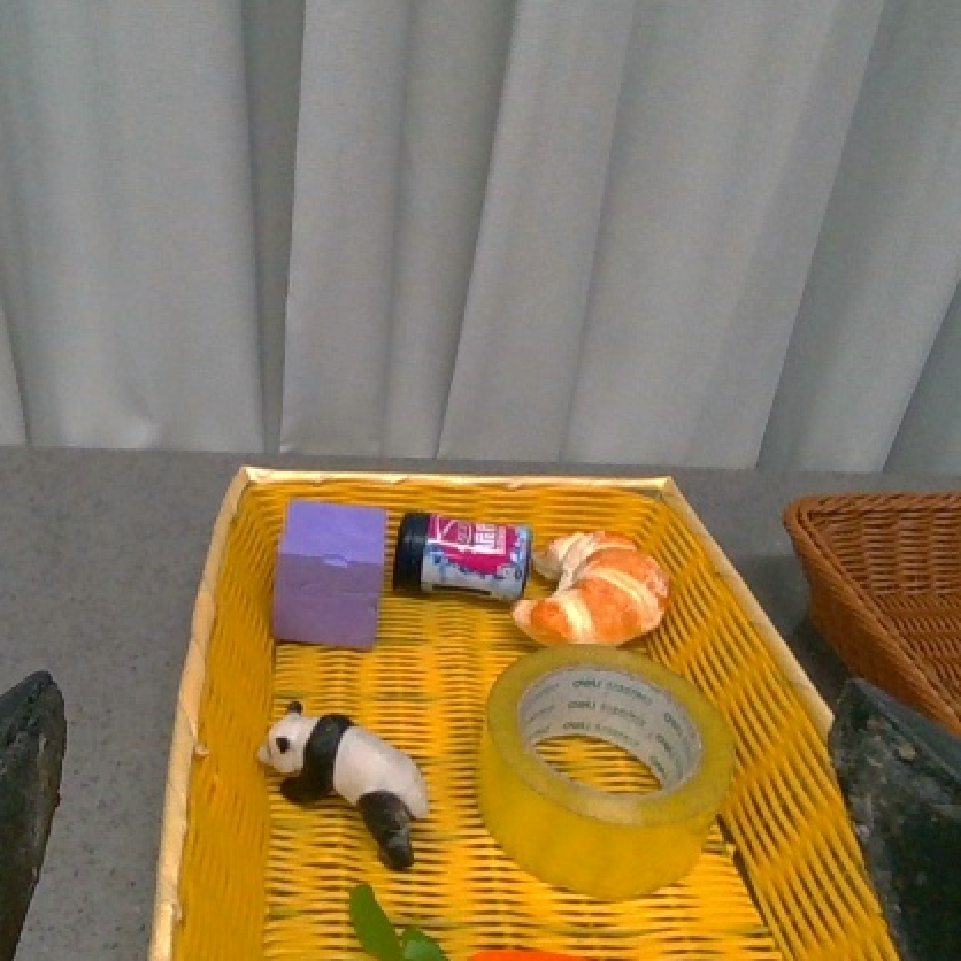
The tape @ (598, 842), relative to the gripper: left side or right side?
I'd say right.

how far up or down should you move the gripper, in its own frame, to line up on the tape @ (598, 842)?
Approximately 9.0 in down.

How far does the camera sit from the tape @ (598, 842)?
Around 14.8 in.

